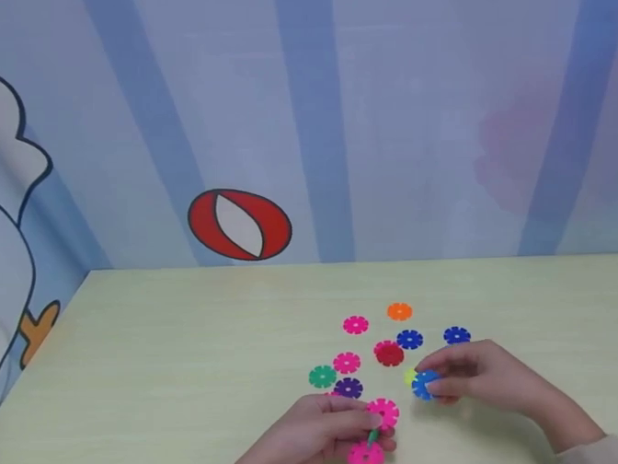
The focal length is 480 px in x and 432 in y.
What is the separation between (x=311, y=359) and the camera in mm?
562

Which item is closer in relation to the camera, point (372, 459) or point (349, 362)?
point (372, 459)

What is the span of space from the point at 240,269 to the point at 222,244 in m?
0.050

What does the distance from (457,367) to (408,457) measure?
109 millimetres

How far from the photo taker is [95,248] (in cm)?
72.2

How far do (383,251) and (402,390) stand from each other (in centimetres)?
23.9

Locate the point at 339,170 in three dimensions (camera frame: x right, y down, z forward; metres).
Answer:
(0.039, -0.084, 0.598)

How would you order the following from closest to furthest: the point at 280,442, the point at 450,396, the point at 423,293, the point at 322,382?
1. the point at 280,442
2. the point at 450,396
3. the point at 322,382
4. the point at 423,293

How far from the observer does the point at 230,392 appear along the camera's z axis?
537 millimetres

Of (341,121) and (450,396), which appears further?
(341,121)

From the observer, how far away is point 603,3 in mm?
443

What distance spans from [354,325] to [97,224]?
389 mm

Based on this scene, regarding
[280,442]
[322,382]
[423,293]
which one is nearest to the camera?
[280,442]

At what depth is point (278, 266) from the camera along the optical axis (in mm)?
711

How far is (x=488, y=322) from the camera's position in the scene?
580mm

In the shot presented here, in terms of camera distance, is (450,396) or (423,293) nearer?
(450,396)

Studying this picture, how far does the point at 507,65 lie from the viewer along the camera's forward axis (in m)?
0.486

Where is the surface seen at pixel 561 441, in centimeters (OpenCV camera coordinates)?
(21.0, 19.2, 36.4)

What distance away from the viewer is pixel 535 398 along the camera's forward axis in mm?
385

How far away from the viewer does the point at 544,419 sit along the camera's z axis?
1.234 ft

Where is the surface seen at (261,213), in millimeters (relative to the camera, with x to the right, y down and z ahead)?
(-63, -27, 655)

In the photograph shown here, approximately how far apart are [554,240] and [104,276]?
650 millimetres

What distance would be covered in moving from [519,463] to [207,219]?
494 millimetres
